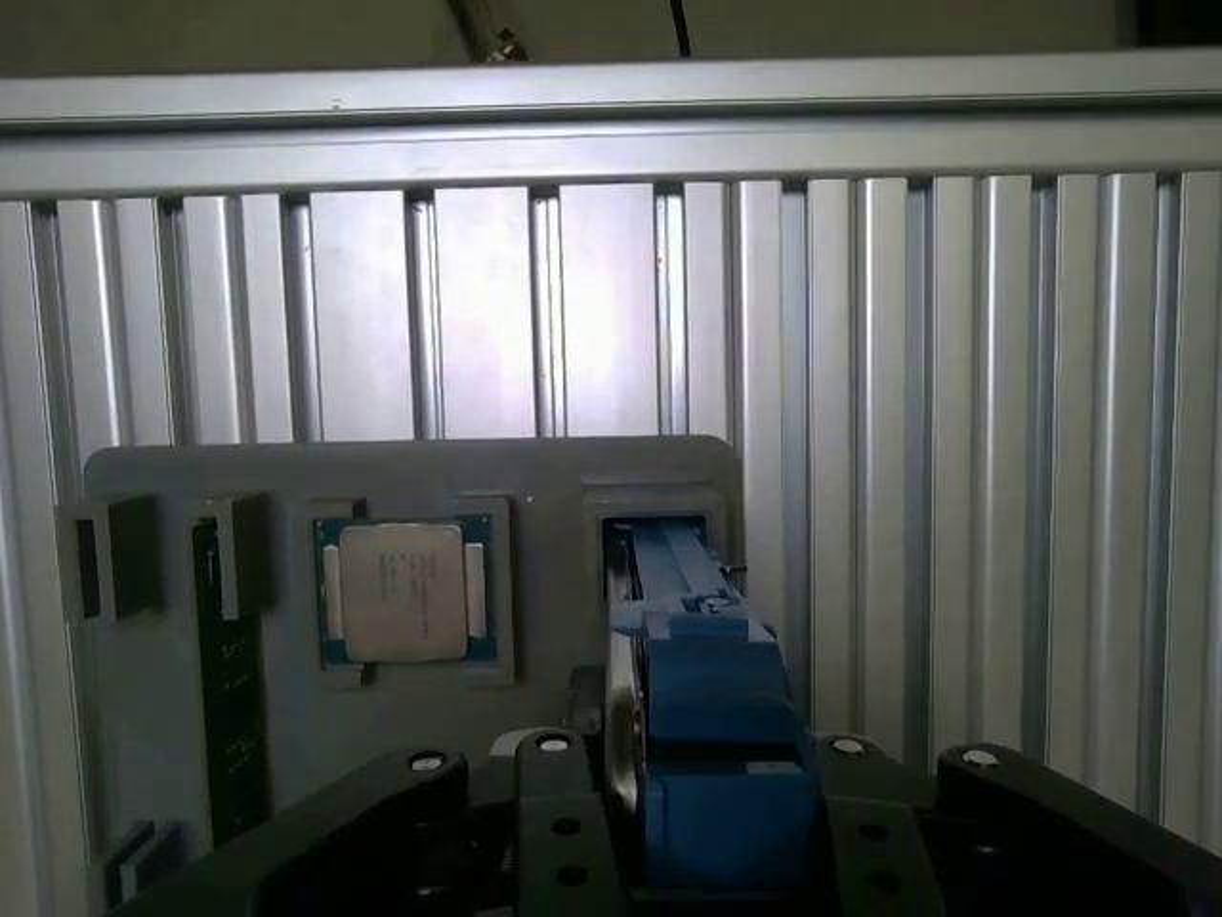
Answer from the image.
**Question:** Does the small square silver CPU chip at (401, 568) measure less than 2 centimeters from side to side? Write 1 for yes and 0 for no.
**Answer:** 0

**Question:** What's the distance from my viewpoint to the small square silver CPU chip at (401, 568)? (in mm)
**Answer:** 224 millimeters

